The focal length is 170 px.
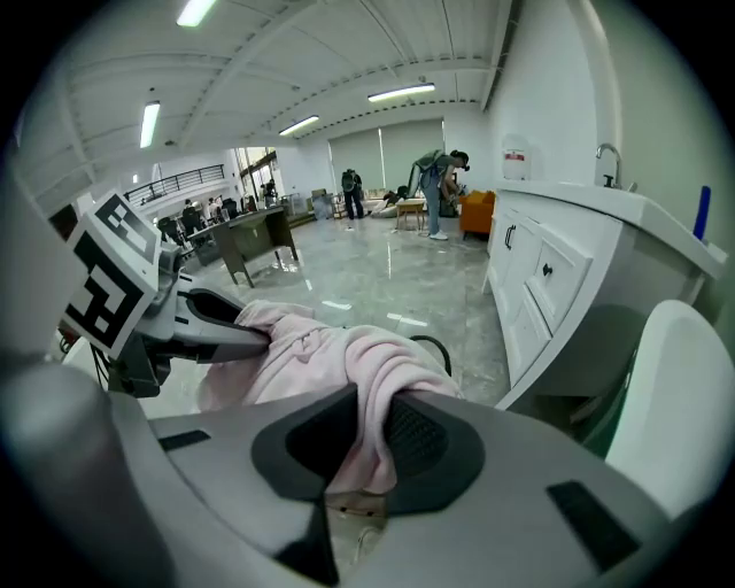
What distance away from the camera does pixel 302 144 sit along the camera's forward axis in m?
4.186

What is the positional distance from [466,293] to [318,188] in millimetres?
5762

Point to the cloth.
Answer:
[333,362]

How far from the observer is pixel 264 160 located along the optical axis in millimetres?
4437

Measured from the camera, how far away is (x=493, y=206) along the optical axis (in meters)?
1.861

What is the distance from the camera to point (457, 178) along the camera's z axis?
137.23 inches

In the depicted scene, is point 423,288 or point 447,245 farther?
point 447,245

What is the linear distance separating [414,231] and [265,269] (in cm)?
247.5

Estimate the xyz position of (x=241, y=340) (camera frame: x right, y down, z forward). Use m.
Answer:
(-0.115, 0.036, 0.132)

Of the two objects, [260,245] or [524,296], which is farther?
[260,245]

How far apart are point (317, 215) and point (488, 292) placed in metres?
5.595

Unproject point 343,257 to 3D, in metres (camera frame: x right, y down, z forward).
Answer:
(-0.333, -0.531, 2.144)

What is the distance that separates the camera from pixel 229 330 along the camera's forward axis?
0.127 meters

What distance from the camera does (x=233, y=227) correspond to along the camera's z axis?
154.1 centimetres

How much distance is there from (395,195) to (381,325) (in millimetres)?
4746

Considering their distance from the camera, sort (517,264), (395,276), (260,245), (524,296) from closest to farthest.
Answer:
(524,296) < (517,264) < (395,276) < (260,245)

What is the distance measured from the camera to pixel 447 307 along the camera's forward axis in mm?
1143

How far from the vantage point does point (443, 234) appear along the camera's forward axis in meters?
2.389
